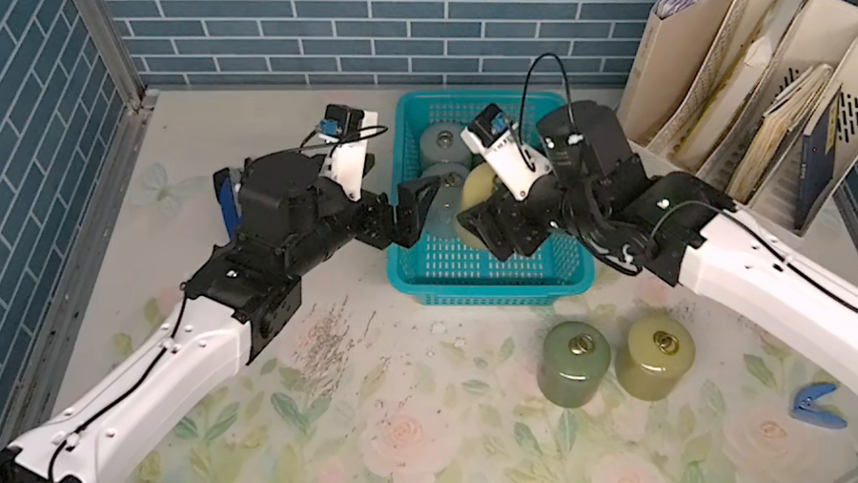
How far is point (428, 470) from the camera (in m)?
0.838
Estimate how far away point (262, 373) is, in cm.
91.1
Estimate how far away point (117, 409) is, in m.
0.473
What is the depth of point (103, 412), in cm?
46.7
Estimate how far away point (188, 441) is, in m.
0.855
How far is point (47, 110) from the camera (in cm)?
101.0
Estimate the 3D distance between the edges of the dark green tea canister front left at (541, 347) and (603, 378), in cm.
8.3
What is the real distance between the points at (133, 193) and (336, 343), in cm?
42.3
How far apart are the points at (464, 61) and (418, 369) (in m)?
0.549
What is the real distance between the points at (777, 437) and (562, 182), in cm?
49.5
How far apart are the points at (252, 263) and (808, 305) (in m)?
0.450
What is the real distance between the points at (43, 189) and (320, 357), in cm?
46.9
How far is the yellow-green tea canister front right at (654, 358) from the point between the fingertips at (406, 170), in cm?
37.3
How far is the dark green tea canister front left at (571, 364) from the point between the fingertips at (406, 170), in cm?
30.7
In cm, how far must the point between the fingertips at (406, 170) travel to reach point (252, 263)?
22.4
